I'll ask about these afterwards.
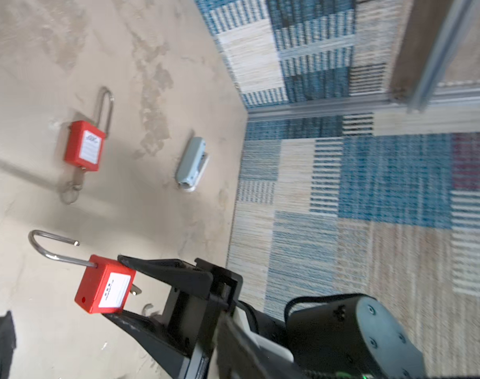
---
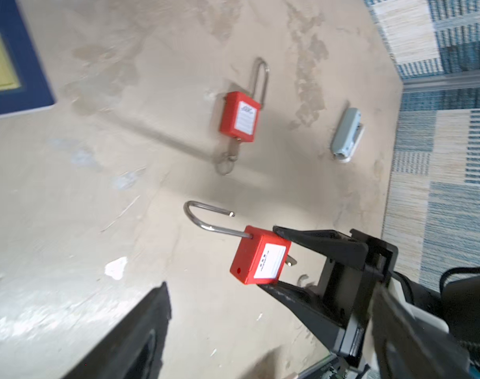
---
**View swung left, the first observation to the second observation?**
yes

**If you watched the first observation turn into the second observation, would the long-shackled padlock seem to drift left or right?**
right

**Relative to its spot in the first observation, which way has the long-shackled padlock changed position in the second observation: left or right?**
right

